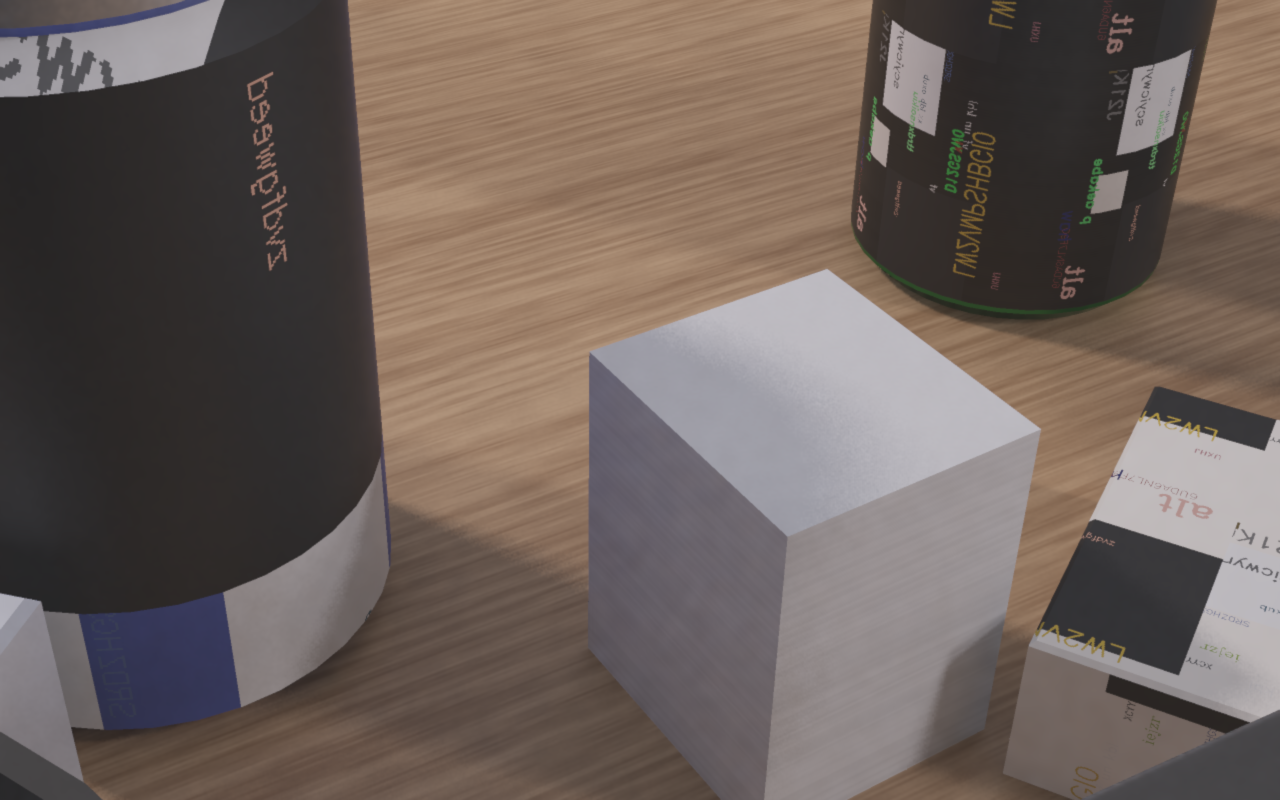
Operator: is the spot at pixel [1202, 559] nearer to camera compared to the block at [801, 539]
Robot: no
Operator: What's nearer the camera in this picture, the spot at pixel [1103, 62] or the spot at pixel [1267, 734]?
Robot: spot at pixel [1267, 734]
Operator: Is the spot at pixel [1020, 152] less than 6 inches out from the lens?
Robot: no
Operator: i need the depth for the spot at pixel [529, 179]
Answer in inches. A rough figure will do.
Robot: 16
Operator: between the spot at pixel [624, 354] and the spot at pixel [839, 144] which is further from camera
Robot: spot at pixel [839, 144]
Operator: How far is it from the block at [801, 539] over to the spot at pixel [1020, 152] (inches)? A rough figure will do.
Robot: 6
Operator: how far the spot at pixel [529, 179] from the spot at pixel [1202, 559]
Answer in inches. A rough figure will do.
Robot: 8
